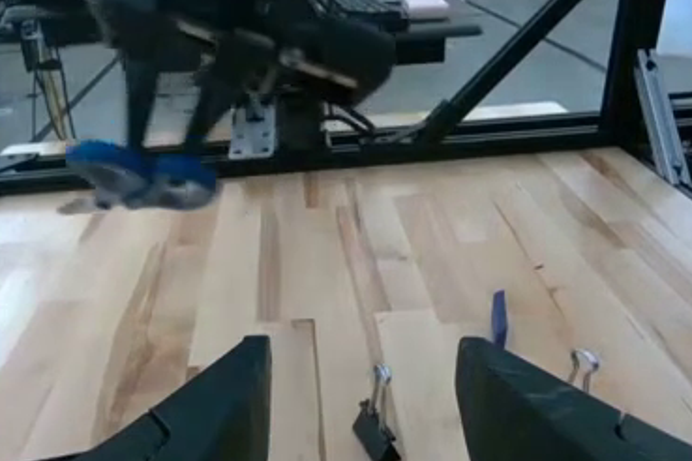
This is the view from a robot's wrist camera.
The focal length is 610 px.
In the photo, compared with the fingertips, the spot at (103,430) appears lower.
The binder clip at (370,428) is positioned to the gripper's right.
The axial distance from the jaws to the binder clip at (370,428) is 7.6 inches.
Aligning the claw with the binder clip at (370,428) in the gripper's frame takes 0.9 inches to the right and 6.0 inches down.
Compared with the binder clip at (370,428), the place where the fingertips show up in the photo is higher.
